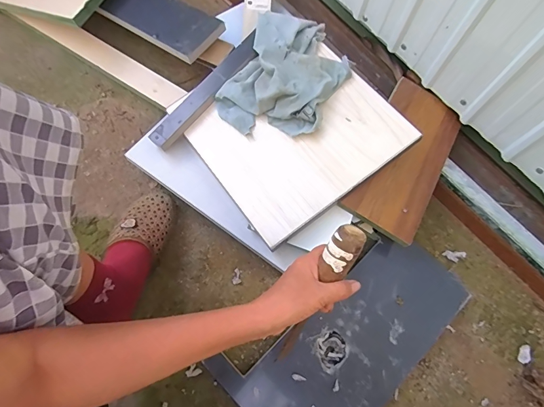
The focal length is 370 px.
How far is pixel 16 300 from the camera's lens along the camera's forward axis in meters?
0.289

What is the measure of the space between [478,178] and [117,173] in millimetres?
654

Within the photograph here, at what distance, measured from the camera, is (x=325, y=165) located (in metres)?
0.556

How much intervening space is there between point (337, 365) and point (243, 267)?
20.4 cm

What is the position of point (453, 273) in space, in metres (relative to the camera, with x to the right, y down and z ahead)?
(0.301, 0.116, 0.606)

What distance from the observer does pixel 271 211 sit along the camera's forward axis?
54.0 cm

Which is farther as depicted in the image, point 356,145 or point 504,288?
point 504,288

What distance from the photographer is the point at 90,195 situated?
62.2 cm

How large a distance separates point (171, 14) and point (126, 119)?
0.673 ft

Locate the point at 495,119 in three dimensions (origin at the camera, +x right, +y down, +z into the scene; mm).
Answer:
(352, -133, 575)

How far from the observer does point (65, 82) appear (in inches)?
28.15

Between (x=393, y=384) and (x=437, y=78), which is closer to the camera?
(x=393, y=384)

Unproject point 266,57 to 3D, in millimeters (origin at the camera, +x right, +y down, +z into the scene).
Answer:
(-9, -228, 571)

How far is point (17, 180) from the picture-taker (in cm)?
27.9

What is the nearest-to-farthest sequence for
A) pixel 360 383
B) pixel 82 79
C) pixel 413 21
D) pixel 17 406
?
1. pixel 17 406
2. pixel 360 383
3. pixel 413 21
4. pixel 82 79

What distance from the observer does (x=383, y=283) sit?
585 millimetres

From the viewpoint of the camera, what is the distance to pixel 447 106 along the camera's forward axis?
0.636 meters

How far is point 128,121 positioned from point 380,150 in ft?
1.492

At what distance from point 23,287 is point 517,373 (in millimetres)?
671

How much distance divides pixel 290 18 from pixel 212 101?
0.206 meters

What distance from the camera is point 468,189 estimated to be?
0.616 meters

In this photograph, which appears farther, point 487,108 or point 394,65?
point 394,65

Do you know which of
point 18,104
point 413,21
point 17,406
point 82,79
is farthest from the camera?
point 82,79
